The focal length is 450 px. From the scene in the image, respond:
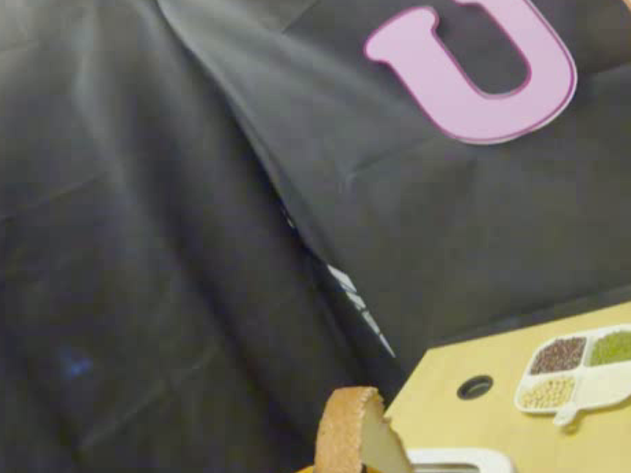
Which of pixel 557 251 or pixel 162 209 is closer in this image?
pixel 557 251

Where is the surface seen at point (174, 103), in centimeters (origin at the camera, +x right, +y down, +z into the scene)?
(-29.8, -33.1, 89.1)

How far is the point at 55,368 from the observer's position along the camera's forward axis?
1.797 feet

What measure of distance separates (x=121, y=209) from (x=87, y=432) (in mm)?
420

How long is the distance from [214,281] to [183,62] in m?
0.594

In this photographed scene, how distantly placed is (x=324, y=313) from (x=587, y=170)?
0.589 metres

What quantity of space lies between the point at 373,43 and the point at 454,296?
22.61 inches

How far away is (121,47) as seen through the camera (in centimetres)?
86.1

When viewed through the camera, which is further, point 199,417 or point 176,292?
point 176,292

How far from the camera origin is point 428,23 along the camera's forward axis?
0.691 m

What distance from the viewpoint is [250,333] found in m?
0.791

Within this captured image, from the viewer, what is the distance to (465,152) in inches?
28.89

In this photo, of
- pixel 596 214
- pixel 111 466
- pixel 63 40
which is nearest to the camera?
pixel 111 466

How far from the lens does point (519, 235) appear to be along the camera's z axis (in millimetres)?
721

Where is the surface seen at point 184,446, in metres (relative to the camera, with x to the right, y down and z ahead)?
(-0.213, 0.367, 0.610)

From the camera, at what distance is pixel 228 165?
900 millimetres

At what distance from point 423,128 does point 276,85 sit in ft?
1.105

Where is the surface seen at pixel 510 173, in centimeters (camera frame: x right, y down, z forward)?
(32.2, -13.0, 69.9)

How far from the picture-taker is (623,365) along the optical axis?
414mm

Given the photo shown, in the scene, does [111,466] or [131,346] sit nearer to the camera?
[111,466]

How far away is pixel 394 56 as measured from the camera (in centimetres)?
75.2

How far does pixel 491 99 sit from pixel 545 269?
0.348 m

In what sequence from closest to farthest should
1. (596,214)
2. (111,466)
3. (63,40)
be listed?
(111,466) → (596,214) → (63,40)
